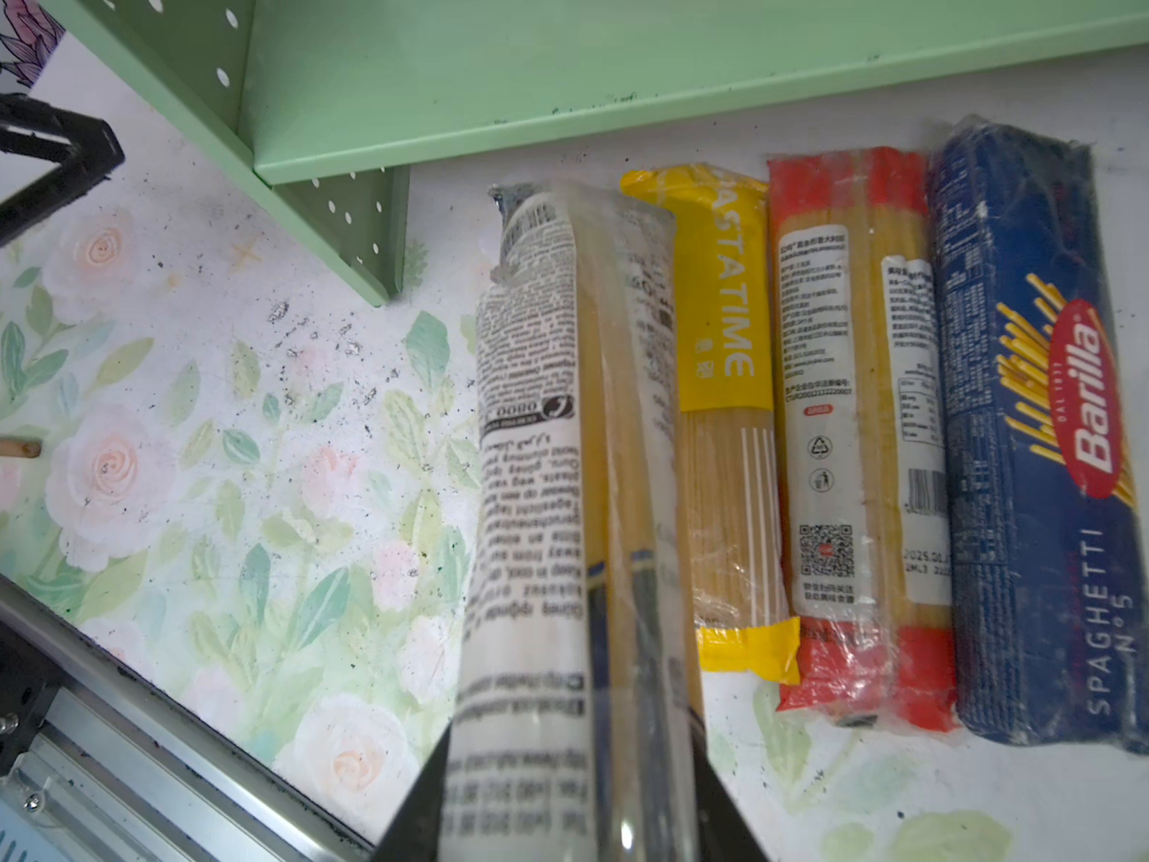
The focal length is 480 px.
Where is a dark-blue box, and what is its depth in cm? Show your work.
Position in the image: (1050, 590)
Opposite edges: (985, 122), (1064, 741)
Span in the image = sqrt((1064 - 985)^2 + (741 - 122)^2) = 624 px
Real span ≈ 26.3 cm
Distance = focal length * real span / span in the image = 480 * 26.3 / 624 = 20.2 cm
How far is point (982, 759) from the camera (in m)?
0.231
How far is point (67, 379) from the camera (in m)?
0.375
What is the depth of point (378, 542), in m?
0.305
